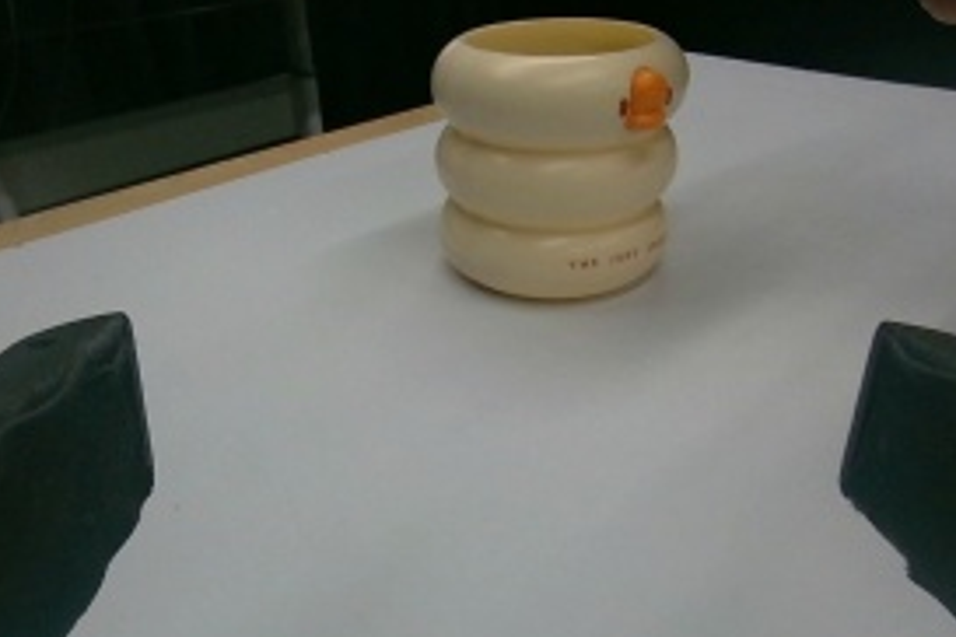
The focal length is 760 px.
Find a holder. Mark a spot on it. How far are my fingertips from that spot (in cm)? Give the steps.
Where the fingertips would meet: at (510, 424), depth ≈ 11.2 cm
Holder: at (558, 155), depth ≈ 29.1 cm
Ahead = object depth − fingertip depth = 29.1 − 11.2 = 17.9 cm
Right of the fingertips ≈ 3.6 cm
Down from the fingertips ≈ -9.3 cm
Straight-line distance = √(ahead² + right² + down²) = √(17.9² + 3.6² + (-9.3)²) = 20.5 cm
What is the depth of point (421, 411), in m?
0.267
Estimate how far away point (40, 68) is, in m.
1.617
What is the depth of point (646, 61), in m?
0.280
